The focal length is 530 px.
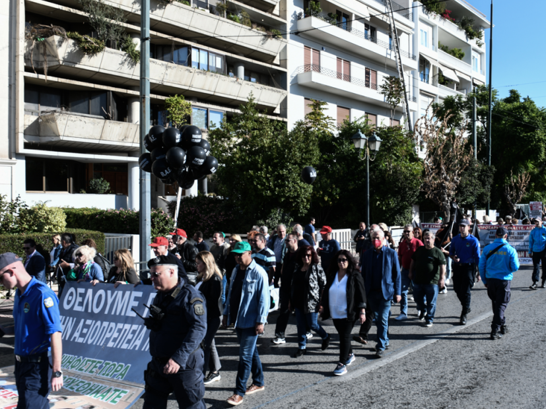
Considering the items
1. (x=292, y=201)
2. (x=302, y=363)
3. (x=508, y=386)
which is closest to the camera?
(x=508, y=386)

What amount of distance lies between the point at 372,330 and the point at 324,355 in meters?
1.99

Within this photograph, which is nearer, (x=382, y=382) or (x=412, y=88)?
(x=382, y=382)

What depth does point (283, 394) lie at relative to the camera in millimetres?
5849

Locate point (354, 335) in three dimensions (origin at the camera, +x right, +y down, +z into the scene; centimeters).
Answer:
(124, 200, 804)

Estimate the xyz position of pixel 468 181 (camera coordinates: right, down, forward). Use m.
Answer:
(10.89, -1.31, 29.02)

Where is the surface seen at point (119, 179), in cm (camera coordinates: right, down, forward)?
(-804, -130, 2846)

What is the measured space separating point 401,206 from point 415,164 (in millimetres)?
2496

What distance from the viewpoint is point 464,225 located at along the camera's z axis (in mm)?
9700

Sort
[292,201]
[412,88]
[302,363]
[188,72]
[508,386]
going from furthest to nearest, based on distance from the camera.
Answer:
[412,88] → [188,72] → [292,201] → [302,363] → [508,386]

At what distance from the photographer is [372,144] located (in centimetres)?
1762

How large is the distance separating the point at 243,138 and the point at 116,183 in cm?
815

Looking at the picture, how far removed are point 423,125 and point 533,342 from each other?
26736 millimetres

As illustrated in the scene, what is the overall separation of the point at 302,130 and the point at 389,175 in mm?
4704

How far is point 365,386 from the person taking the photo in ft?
19.8

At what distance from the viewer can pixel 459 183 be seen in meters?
29.1

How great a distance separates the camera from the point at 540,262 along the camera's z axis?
1463cm

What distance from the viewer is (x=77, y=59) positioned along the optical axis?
2358 centimetres

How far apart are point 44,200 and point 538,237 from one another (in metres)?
19.9

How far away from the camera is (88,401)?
18.7 ft

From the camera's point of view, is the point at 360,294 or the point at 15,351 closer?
the point at 15,351

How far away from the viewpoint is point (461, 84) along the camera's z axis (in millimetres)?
51814

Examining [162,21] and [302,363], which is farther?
[162,21]
